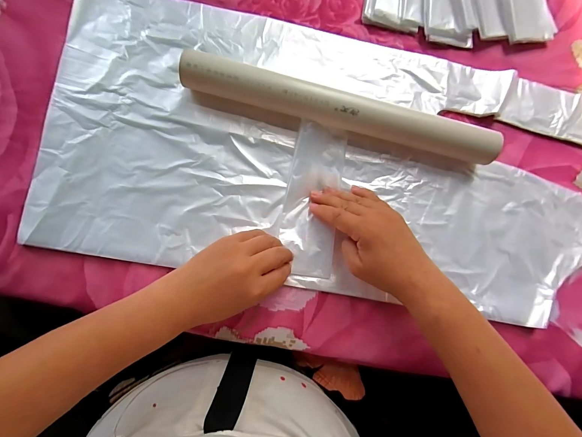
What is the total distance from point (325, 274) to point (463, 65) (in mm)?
313

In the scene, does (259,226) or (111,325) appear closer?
(111,325)

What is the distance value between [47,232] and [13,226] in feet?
0.12

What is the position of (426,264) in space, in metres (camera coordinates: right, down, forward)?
(0.131, 0.045, 0.278)

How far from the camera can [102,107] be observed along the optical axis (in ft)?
1.04

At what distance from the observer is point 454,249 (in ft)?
1.12

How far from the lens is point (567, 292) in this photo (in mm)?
348

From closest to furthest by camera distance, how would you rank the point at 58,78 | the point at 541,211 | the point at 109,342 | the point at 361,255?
1. the point at 109,342
2. the point at 361,255
3. the point at 58,78
4. the point at 541,211

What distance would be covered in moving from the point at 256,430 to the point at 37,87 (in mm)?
428

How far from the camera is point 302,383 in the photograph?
341mm

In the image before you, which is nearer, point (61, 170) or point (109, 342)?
point (109, 342)

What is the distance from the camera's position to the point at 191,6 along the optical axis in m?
0.34

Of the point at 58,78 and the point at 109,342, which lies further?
the point at 58,78

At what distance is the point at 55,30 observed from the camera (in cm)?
32.2

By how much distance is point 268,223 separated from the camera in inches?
12.84

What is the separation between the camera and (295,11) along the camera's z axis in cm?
35.1

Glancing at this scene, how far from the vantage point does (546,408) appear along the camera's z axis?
23.3cm

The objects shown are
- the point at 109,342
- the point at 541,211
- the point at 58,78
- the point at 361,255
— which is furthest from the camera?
the point at 541,211

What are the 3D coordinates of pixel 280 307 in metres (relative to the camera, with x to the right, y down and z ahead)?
(-0.011, 0.100, 0.321)

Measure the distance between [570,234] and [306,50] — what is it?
1.277ft

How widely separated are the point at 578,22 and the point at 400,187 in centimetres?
33.9

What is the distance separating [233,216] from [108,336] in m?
0.16

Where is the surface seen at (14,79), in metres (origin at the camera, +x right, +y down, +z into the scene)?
(-0.304, -0.153, 0.314)
